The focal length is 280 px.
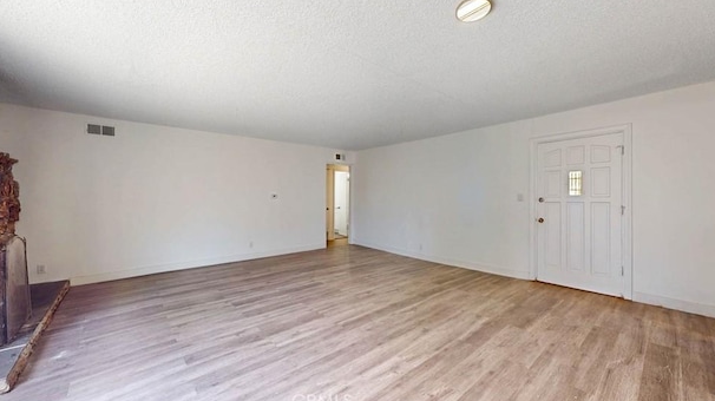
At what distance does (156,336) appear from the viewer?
2521 mm

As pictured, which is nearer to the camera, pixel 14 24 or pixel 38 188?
pixel 14 24

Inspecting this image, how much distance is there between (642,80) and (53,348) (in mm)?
5922

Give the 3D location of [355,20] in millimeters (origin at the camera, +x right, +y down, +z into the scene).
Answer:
(-9, -1182, 1850)

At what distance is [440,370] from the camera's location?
79.5 inches

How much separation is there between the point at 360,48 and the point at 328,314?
8.33ft

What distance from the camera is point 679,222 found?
10.1 ft

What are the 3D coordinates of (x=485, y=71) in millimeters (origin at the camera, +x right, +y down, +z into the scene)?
(1194, -1202, 2615)

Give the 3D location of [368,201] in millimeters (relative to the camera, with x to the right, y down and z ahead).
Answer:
(289, 11, 7042)

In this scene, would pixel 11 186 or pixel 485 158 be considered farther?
pixel 485 158

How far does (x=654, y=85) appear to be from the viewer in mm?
2975

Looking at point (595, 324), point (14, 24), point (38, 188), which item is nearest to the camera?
point (14, 24)

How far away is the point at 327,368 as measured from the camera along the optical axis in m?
2.05

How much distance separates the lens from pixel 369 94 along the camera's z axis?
322 cm

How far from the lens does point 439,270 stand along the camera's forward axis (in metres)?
4.84

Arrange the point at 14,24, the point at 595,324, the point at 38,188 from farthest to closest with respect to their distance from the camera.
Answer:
the point at 38,188 > the point at 595,324 > the point at 14,24

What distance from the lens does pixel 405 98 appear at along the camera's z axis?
335 centimetres

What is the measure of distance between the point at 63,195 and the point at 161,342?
10.3 feet

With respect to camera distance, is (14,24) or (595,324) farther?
(595,324)

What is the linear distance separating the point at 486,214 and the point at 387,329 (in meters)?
3.00

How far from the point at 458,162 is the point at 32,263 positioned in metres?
6.49

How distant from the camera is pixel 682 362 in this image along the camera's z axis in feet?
6.90

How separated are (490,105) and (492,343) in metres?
2.78
